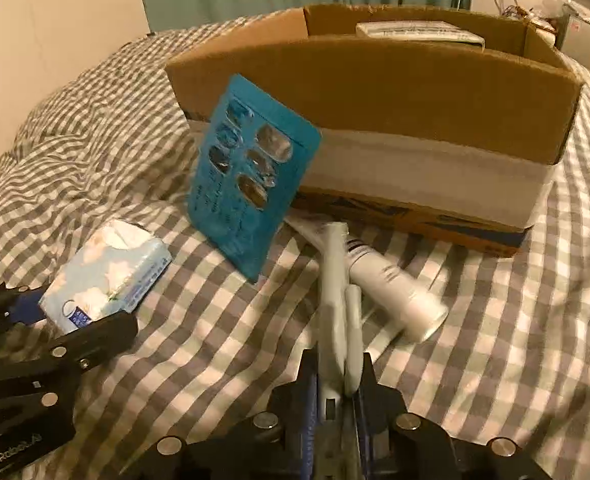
The white tube near x=397, y=284 appears at a camera distance of 14 cm.
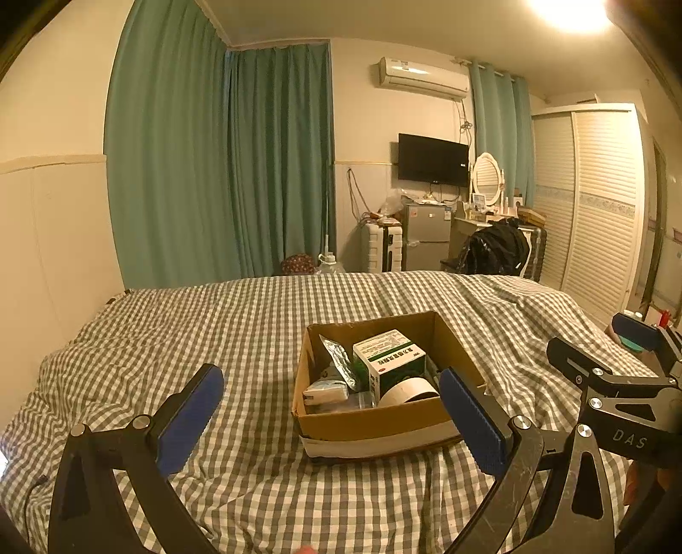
The cardboard box near x=375, y=426 appears at a camera distance of 25 cm.
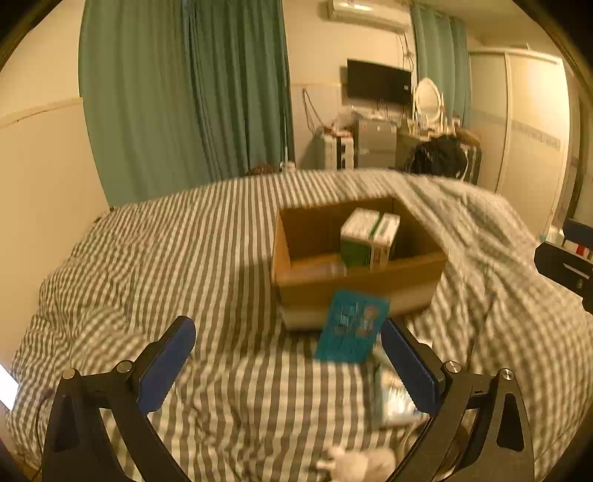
The cardboard box near x=355, y=286 appears at a camera distance of 24 cm.
